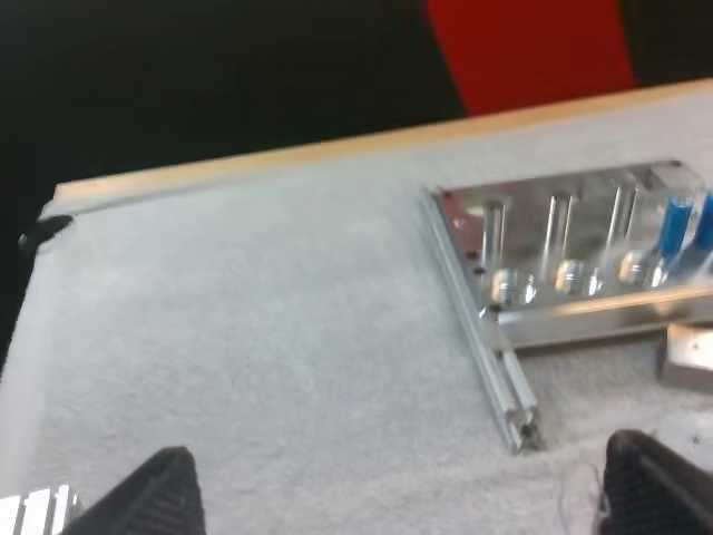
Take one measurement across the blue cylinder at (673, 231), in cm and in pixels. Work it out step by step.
Actual size ≈ 5.0 cm
Edge pixels: (666, 259), (682, 197)
Size in the image = √((682 - 666)² + (259 - 197)²) = 64 px
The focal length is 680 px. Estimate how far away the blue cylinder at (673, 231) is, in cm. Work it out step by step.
Distance = focal length × actual size / size in the image = 680 × 5.0 / 64 = 53.1 cm
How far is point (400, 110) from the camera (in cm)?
118.1
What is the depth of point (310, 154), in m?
0.834
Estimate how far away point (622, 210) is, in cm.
55.8
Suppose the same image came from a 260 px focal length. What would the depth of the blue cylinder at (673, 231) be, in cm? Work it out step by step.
Distance = focal length × actual size / size in the image = 260 × 5.0 / 64 = 20.3 cm
